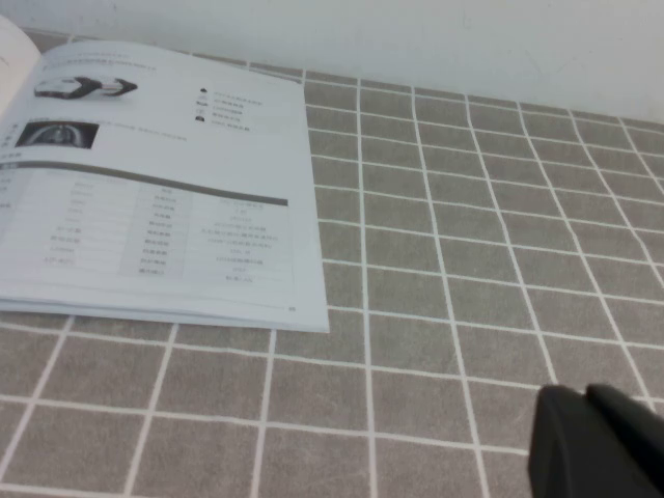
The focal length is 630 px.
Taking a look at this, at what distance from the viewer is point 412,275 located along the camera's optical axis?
1.194 feet

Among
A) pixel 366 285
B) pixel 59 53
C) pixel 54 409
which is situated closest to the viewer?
pixel 54 409

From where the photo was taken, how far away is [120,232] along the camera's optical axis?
337 millimetres

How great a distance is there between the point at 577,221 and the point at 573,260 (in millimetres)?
47

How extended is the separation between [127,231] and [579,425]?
0.939ft

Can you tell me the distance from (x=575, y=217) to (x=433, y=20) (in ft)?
0.677

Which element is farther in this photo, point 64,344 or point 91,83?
point 91,83

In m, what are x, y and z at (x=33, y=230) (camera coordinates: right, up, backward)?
(-0.151, 0.016, -0.324)

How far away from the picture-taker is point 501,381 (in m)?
0.313

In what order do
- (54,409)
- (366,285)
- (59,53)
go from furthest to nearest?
(59,53) → (366,285) → (54,409)

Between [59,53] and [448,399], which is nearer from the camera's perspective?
[448,399]

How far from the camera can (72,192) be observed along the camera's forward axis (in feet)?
1.158

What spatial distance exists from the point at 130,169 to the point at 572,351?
0.895 feet

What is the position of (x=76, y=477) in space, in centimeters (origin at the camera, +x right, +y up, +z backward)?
(-9.7, -8.2, -24.3)

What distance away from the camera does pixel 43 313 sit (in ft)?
0.971

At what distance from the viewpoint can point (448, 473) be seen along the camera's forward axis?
269 mm

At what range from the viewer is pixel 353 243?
377 millimetres

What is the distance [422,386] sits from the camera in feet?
0.992

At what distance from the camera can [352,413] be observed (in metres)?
0.284

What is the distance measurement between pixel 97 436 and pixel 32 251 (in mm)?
108

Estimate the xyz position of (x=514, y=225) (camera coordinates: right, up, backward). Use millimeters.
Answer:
(122, 25, -418)

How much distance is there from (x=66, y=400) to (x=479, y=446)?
0.179m
